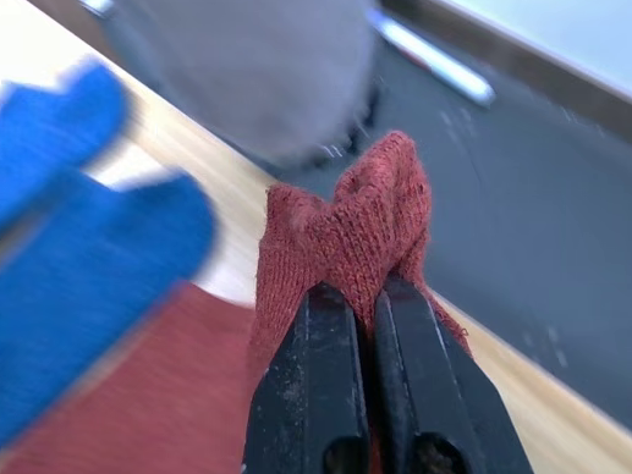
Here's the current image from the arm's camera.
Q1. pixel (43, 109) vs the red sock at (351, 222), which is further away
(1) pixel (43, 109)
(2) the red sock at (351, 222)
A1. (1)

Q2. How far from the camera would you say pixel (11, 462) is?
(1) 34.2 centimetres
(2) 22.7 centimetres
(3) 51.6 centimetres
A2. (2)

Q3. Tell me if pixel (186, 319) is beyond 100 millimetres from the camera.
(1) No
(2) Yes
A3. (2)

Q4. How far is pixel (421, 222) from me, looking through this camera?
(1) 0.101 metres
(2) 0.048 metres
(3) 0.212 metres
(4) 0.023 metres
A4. (1)

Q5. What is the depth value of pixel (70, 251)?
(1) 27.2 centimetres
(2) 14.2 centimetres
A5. (1)

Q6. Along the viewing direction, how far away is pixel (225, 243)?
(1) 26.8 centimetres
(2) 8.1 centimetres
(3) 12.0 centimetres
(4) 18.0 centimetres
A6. (1)

